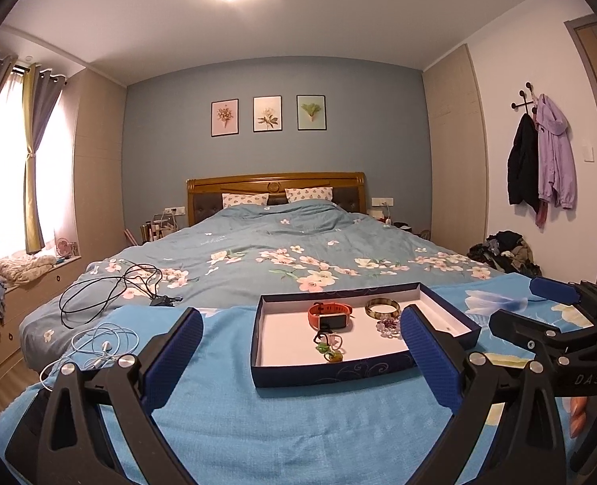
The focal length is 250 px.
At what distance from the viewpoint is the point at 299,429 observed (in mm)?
177

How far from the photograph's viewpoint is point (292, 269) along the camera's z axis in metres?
0.739

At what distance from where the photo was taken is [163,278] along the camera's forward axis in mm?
840

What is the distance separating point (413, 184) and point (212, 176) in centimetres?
218.2

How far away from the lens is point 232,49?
72.82 inches

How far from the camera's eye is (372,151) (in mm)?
2385

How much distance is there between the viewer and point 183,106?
2.177 m

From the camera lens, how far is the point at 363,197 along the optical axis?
93.95 inches

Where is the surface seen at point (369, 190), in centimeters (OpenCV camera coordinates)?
(74.6, -54.3, 247.6)

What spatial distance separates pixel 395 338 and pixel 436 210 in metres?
2.618

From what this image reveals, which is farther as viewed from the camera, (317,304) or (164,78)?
(164,78)

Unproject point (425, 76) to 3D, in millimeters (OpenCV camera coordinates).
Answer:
(1503, -1967, 2119)

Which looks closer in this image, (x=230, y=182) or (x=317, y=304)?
(x=317, y=304)

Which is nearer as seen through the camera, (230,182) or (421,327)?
(421,327)

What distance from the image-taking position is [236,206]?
2.128m

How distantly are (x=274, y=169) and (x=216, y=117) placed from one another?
2.820 feet

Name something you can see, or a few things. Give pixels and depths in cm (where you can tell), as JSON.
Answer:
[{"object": "purple bead bracelet", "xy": [390, 325]}, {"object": "orange smartwatch", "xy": [330, 315], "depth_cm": 34.4}, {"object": "wooden headboard", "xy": [276, 183], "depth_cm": 233.3}, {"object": "shallow navy box", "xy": [330, 374], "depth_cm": 23.6}, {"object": "black cable", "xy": [111, 290]}]

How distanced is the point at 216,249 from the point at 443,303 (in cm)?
93.2
